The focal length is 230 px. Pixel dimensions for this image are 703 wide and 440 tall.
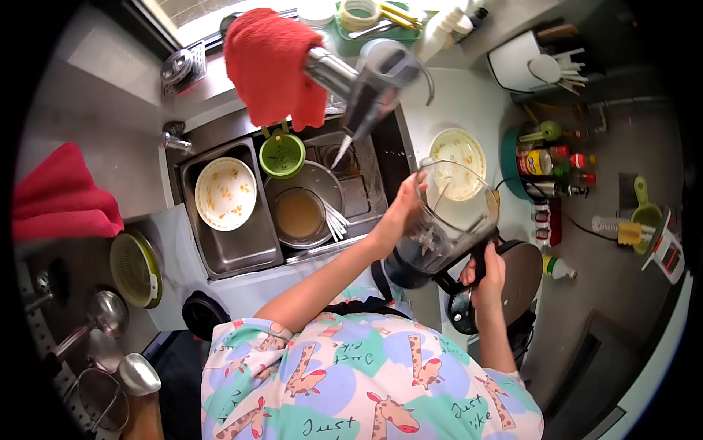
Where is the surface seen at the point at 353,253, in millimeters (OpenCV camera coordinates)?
(-7, 54, 348)

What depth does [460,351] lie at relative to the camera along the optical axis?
0.860 feet

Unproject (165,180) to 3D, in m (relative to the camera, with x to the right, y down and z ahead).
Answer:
(-0.545, -0.110, 0.459)

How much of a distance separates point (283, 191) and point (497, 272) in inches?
23.26

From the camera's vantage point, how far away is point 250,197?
0.583m

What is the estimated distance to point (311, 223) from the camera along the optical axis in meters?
0.664

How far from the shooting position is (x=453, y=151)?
1.933 feet

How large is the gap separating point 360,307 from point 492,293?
0.250 meters

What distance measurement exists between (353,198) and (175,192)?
0.577 metres

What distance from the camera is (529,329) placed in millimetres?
730

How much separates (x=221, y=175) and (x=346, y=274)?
48.7 centimetres

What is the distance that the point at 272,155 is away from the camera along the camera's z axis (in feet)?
1.978

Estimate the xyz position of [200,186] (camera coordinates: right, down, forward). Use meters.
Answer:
(-0.463, -0.097, 0.543)

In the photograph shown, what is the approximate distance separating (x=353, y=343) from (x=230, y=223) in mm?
500

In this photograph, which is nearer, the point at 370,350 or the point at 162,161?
the point at 370,350

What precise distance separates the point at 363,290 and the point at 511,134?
658 millimetres

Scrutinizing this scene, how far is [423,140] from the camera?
60.1 centimetres

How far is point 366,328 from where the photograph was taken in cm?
30.0

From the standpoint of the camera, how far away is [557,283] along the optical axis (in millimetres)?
887
